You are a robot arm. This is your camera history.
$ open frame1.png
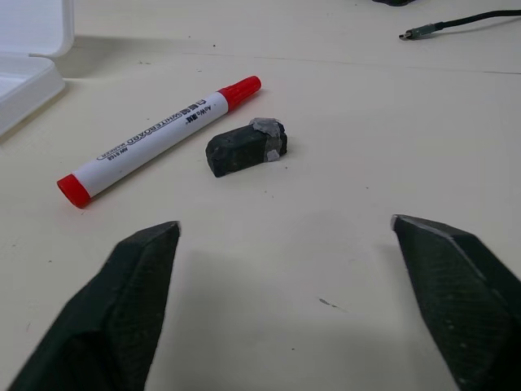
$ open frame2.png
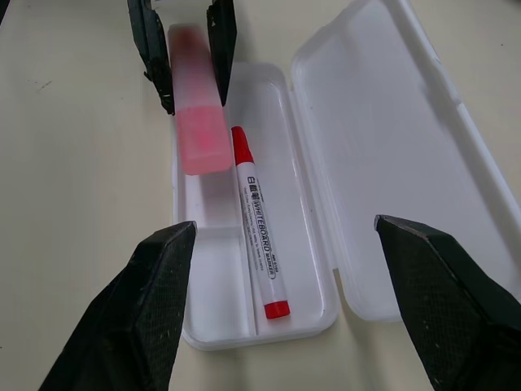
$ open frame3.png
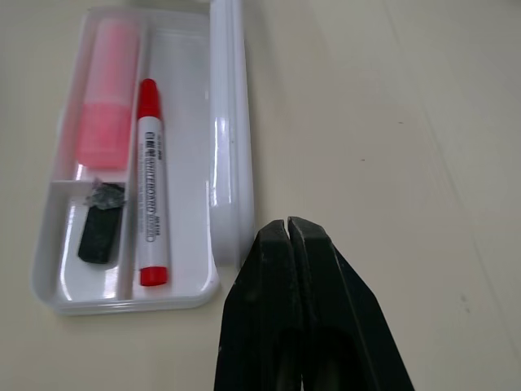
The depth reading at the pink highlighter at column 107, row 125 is 17.9 centimeters.
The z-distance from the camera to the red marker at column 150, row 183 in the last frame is 17.2 centimeters.
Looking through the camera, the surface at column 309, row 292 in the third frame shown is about 6.4 centimeters away.
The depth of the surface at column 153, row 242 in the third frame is 16.0 centimeters.
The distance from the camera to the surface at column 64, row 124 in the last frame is 18.0 centimeters.
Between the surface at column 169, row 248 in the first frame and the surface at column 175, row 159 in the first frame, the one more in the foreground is the surface at column 169, row 248 in the first frame.
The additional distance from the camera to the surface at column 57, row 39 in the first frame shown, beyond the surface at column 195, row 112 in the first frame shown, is 4.5 centimeters.
